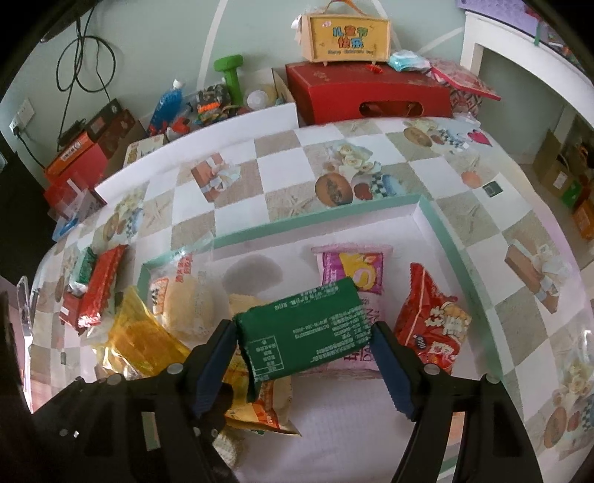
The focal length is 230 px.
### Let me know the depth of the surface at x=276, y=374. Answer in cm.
The surface at x=276, y=374 sits about 10.6 centimetres away.

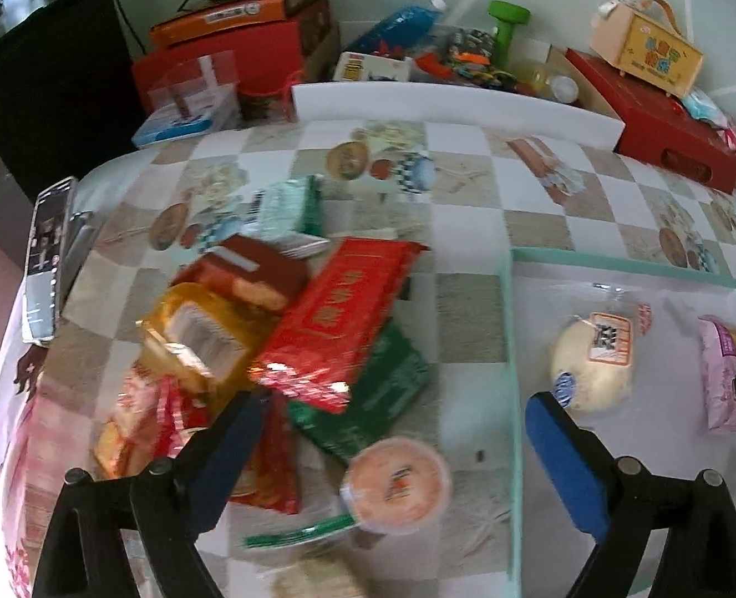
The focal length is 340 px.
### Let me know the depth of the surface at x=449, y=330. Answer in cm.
The surface at x=449, y=330 sits about 21.4 centimetres away.

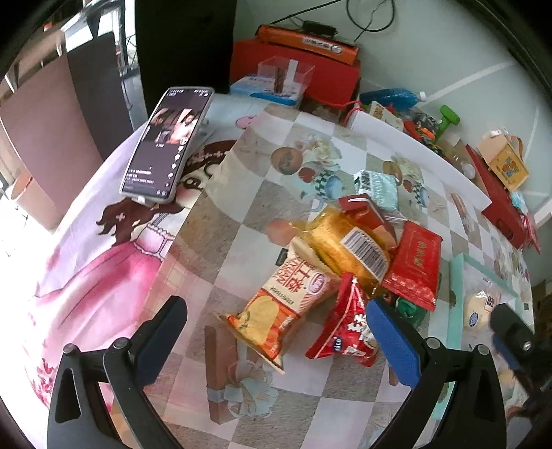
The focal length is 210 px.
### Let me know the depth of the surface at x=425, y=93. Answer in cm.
The surface at x=425, y=93 sits about 41.2 centimetres away.

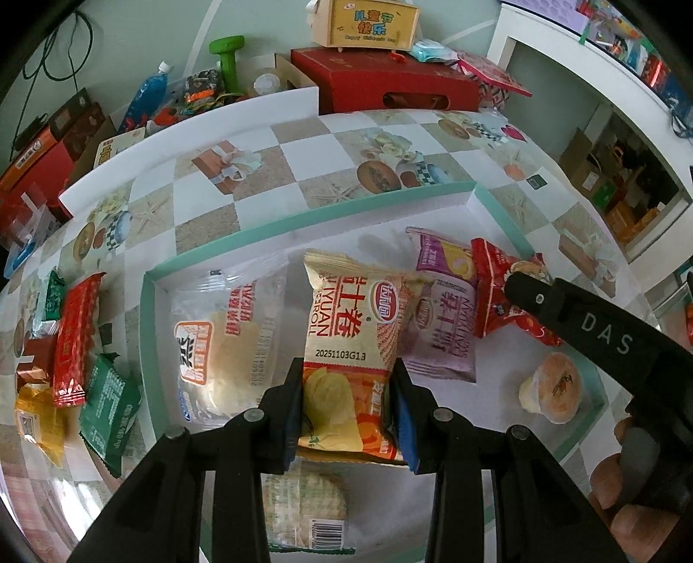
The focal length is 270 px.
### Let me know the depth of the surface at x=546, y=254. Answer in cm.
The surface at x=546, y=254 sits about 21.2 centimetres away.

